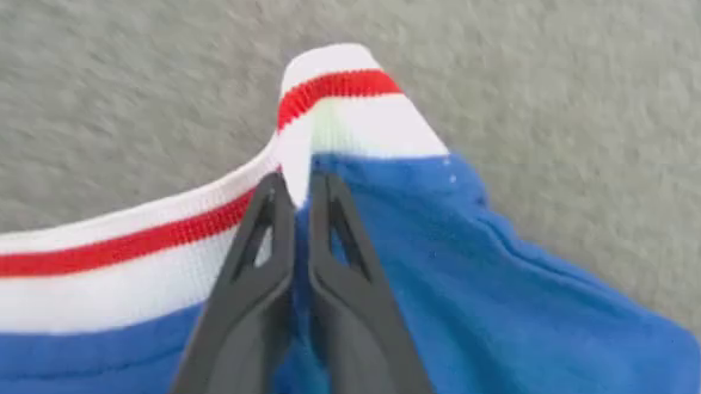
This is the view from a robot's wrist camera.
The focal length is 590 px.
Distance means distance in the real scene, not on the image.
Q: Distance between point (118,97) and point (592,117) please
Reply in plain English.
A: The distance from point (118,97) to point (592,117) is 4.1 inches.
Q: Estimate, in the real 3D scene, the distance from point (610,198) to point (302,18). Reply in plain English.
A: A straight line from point (610,198) to point (302,18) would be 3.2 inches long.
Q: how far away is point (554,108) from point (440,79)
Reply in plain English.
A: The Euclidean distance from point (440,79) to point (554,108) measures 1.1 inches.
